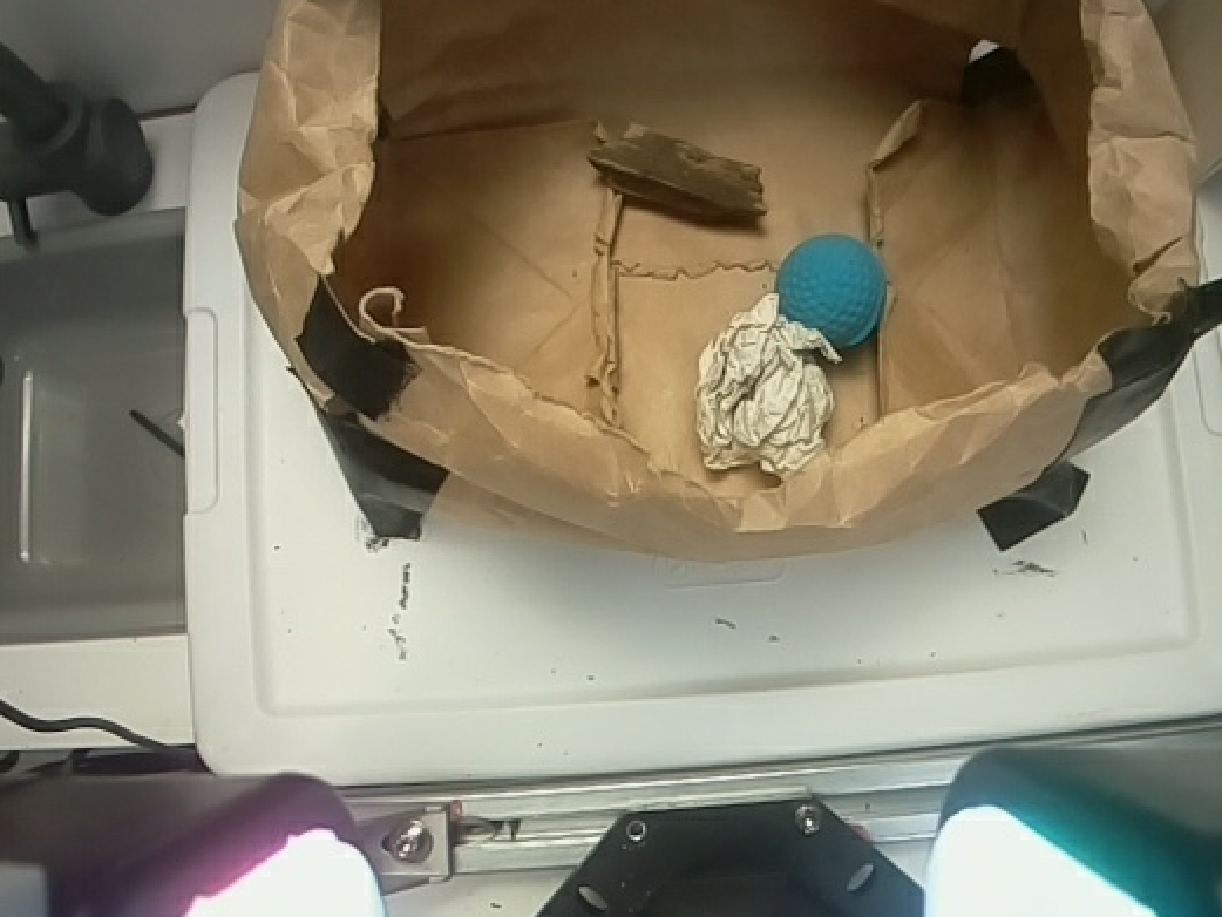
Which is further off, the grey sink at (43, 435) or the ball at (831, 291)?
Answer: The grey sink
Set the gripper width for the ball at (831, 291): how wide is it?
Answer: 3.8 cm
Give an estimate of the distance between the white paper at (761, 385) and the white lid at (688, 648).
Answer: 9.7 cm
Checking: how far is the grey sink at (43, 435) from the ball at (831, 291)?
Answer: 32.8 cm
